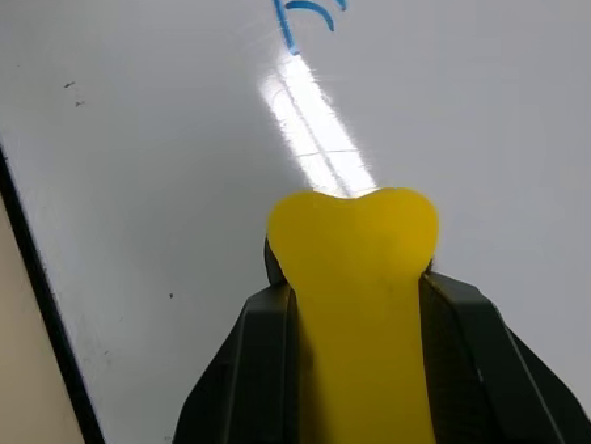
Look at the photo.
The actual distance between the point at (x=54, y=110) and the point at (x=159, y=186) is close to 3.9 cm.
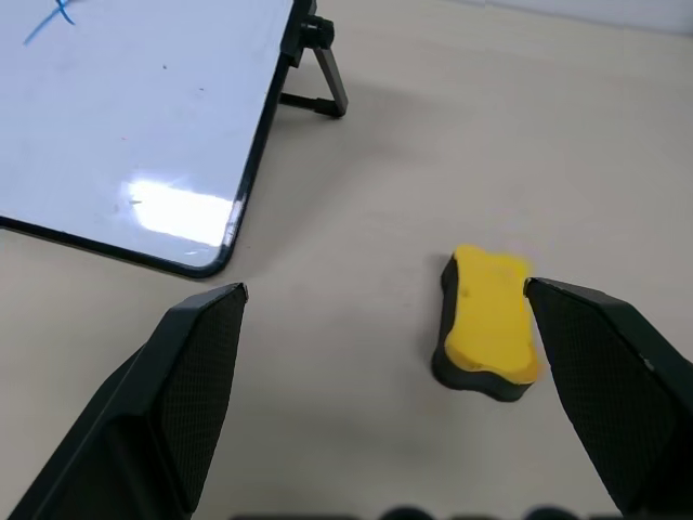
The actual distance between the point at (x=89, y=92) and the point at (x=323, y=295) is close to 15.2 cm.
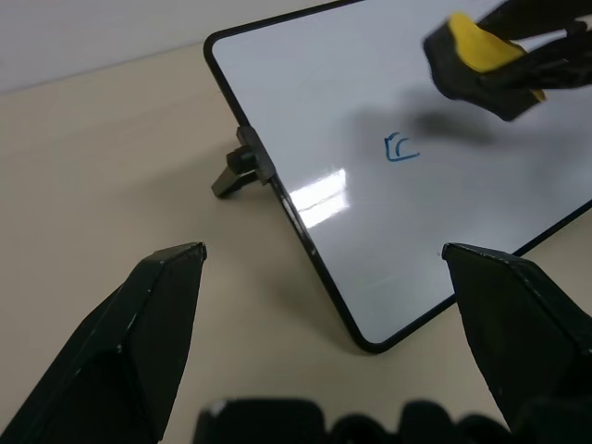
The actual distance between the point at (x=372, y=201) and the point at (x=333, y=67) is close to 8.6 cm.
